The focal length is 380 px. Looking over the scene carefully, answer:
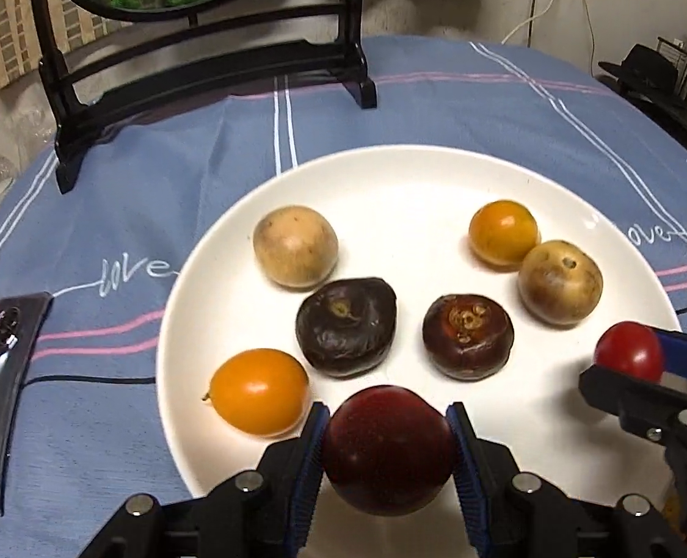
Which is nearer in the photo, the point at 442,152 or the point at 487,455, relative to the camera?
the point at 487,455

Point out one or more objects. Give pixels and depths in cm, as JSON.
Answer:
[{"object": "black-framed round screen stand", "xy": [203, 68], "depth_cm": 35.0}, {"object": "white plate", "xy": [415, 185], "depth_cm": 23.2}, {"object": "dark red plum", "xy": [387, 447], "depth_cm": 8.5}]

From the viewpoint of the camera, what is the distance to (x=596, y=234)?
7.43 inches

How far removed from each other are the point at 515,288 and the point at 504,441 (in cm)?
8.6

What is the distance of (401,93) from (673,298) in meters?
0.33

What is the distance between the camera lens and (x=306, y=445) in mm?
90

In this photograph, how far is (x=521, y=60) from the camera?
17.98 inches

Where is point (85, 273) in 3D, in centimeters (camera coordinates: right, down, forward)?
(-18.5, -0.9, 22.2)

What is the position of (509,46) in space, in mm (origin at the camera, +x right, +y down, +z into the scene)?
(270, -414, 513)

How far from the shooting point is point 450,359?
0.486ft

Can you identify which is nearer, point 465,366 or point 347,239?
point 465,366

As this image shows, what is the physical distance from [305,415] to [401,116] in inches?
11.90

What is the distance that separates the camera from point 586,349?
0.534 feet

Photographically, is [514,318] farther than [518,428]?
Yes

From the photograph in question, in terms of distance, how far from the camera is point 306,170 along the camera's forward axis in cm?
22.0

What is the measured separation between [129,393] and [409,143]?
0.28 meters

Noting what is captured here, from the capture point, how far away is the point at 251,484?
2.83 inches

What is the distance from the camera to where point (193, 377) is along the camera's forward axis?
0.15 meters
